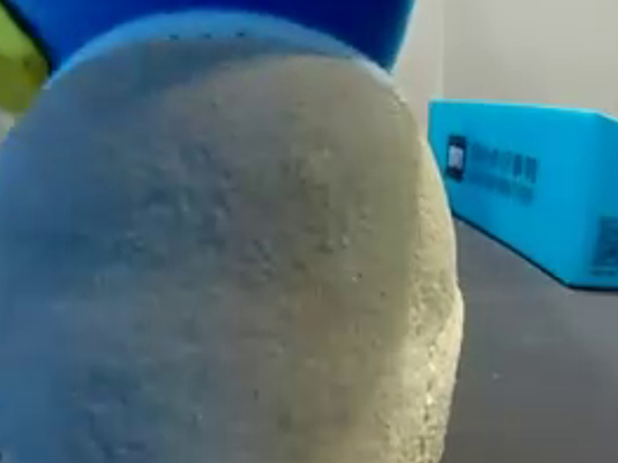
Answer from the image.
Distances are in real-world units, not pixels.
**Question:** How far is it from the point at (492, 71) over to the point at (240, 229)?
**Answer:** Approx. 195 centimetres

**Question:** From this vantage point, how far off is the point at (511, 339)?
**Answer:** Approx. 27 centimetres

**Question:** For this image, determine the depth of the point at (560, 43).
**Answer:** Approx. 167 centimetres

**Question:** Guess how far the point at (485, 414) is from the lens.
**Answer:** Approx. 19 centimetres

**Question:** Is the point at (543, 461) nearer to the camera than the point at (22, 231), or the other way round?
**Answer:** The point at (22, 231)

